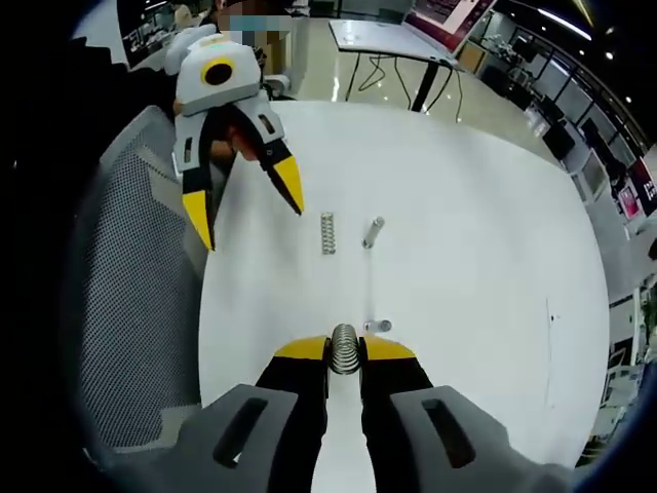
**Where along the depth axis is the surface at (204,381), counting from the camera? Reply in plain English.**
I'd estimate 7.2 inches.

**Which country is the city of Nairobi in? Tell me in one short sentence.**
Nairobi is in Kenya.

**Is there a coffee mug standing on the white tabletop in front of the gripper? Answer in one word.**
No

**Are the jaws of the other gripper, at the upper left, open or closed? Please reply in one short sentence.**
Its jaws are open.

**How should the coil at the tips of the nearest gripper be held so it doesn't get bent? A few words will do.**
Gently, without squeezing too hard.

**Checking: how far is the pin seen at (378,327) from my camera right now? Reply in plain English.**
The camera is 7.1 inches from the pin seen at (378,327).

